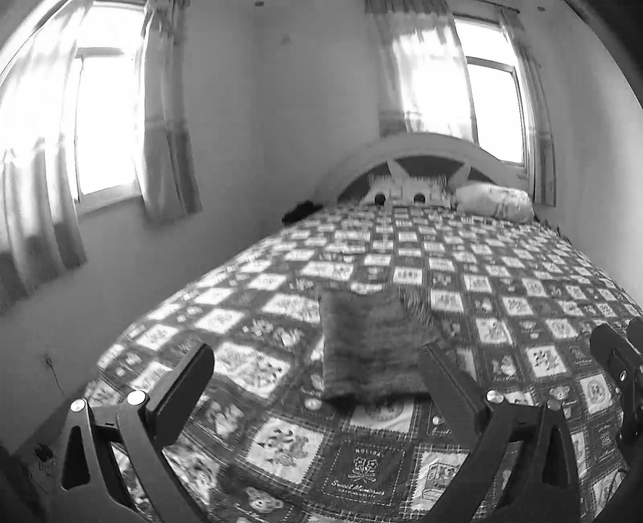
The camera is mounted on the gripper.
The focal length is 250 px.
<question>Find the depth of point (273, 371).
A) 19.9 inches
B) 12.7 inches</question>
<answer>B) 12.7 inches</answer>
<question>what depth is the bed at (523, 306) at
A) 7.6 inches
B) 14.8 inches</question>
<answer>B) 14.8 inches</answer>
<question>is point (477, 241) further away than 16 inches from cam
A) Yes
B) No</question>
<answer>A) Yes</answer>
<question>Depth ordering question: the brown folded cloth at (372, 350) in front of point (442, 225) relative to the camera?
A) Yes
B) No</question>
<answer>A) Yes</answer>
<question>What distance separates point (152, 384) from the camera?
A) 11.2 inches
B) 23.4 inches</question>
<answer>A) 11.2 inches</answer>
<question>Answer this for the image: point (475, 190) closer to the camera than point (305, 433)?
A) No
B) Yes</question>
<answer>A) No</answer>
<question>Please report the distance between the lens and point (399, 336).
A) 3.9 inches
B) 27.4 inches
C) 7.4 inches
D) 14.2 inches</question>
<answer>D) 14.2 inches</answer>
